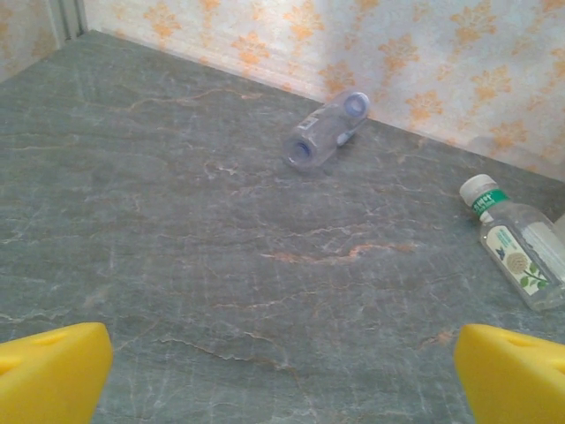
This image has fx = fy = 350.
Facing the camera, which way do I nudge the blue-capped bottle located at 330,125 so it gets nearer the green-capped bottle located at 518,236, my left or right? left
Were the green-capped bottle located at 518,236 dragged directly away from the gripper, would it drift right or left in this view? right
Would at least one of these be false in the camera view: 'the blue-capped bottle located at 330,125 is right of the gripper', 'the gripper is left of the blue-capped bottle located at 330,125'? no
